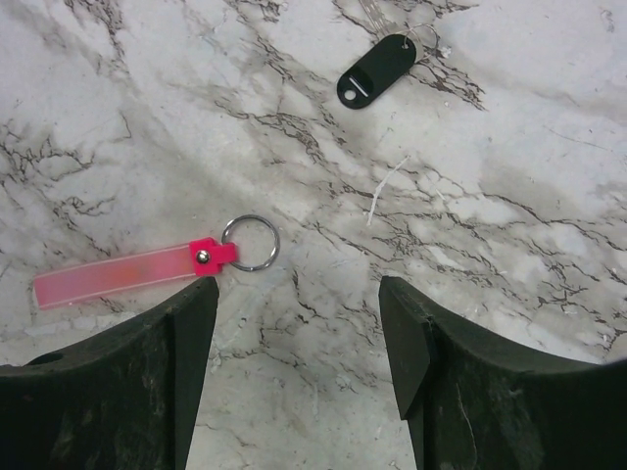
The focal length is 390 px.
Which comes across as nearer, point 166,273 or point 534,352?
point 534,352

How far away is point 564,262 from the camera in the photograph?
199 mm

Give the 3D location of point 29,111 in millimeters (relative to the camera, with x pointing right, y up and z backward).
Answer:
(-161, 71, -215)

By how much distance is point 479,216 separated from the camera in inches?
7.95

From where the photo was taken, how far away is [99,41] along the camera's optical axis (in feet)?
0.708

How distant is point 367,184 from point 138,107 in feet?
0.439

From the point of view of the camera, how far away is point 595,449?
0.044m

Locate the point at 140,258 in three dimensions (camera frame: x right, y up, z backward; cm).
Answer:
(-9.3, -1.1, -20.5)

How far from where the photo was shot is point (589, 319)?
0.645 feet

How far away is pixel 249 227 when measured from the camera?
0.206 meters

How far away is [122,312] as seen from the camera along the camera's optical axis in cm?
20.7

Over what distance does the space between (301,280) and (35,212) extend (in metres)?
0.152

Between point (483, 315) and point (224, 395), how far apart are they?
5.56 inches

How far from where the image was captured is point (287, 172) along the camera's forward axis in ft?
0.680

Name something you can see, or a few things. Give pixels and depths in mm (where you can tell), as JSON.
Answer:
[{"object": "slim pink strip keyring", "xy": [118, 274]}, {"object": "white marbled bench", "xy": [509, 196], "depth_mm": 202}]

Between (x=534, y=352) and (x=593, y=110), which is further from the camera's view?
(x=593, y=110)

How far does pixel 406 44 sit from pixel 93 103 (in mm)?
176
